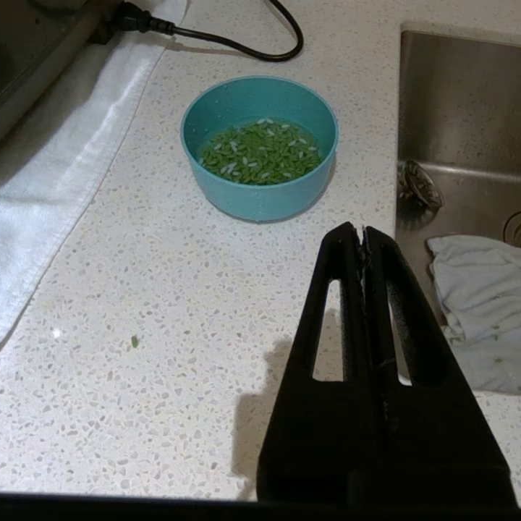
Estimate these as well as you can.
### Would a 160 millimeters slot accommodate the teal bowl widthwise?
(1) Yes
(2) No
1

